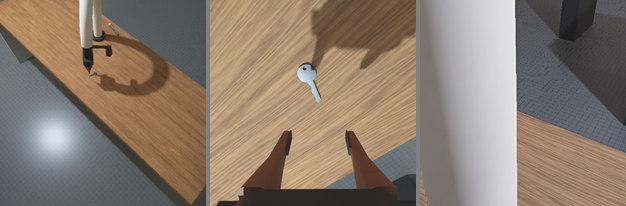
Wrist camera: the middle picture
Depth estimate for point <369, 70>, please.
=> 19.9 centimetres
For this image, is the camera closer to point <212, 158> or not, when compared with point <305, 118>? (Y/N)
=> N
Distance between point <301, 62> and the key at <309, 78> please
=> 2.0 centimetres
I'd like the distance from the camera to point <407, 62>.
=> 19.3 centimetres
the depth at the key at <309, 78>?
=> 20.4 centimetres
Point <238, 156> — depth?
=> 26.9 centimetres
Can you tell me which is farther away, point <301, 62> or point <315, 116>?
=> point <315, 116>
